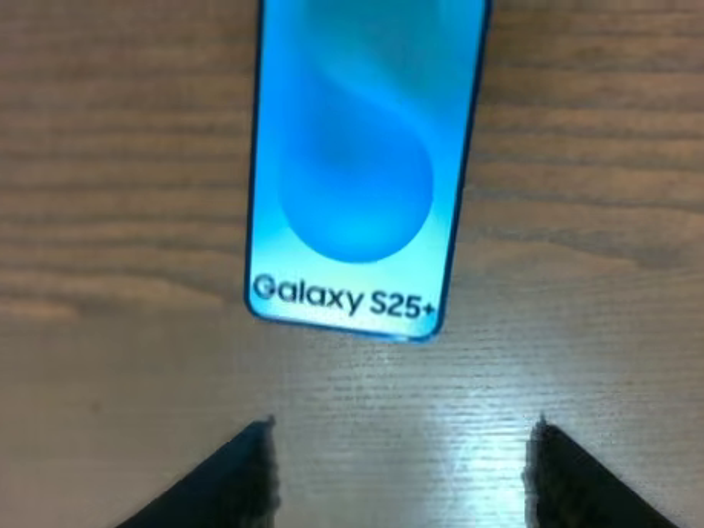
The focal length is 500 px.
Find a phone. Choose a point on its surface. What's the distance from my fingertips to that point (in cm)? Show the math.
Where the fingertips would meet: at (400, 453), depth ≈ 9.5 cm
Phone: at (368, 62), depth ≈ 16.4 cm
Ahead = object depth − fingertip depth = 16.4 − 9.5 = 6.9 cm
Right of the fingertips ≈ -1.1 cm
Down from the fingertips ≈ -10.4 cm
Total distance = √(ahead² + right² + down²) = √(6.9² + (-1.1)² + (-10.4)²) = 12.5 cm
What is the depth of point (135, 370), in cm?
20.3
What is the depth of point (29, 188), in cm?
18.6
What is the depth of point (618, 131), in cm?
17.5
